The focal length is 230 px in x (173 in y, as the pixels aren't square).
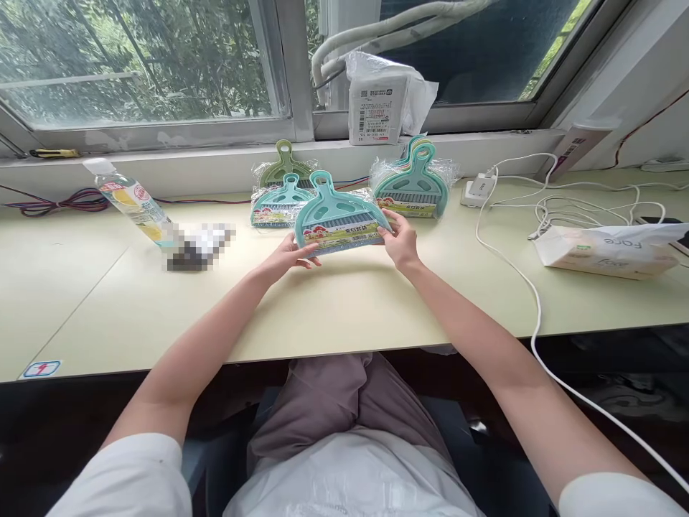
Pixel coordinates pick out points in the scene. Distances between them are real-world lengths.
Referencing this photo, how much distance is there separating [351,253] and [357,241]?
0.159 feet

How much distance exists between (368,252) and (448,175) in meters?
0.281

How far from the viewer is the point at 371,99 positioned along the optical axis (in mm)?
507

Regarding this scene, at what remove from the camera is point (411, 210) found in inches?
21.67

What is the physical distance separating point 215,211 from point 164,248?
186 mm

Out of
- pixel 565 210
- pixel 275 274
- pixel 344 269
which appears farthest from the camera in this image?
pixel 565 210

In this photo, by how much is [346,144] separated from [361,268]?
1.505 ft

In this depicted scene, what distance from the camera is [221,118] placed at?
1.799ft

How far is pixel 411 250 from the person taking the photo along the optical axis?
0.375m

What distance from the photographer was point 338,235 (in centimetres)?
40.7

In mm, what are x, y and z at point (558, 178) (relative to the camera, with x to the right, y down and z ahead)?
(624, -309, 729)

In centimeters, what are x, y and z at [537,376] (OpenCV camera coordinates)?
(20.6, 16.7, 26.2)

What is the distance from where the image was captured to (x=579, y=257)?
16.60 inches

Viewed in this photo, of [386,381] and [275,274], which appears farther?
[386,381]

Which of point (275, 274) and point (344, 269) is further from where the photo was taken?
point (344, 269)

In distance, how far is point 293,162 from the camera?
0.575m

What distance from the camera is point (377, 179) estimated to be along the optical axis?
1.776ft

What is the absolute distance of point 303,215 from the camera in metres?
0.408

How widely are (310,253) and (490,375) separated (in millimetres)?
321

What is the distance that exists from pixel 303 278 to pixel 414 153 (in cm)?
37.7

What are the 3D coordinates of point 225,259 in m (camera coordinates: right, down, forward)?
(-0.252, 0.003, 0.464)

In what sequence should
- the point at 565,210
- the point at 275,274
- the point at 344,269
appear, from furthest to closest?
1. the point at 565,210
2. the point at 344,269
3. the point at 275,274
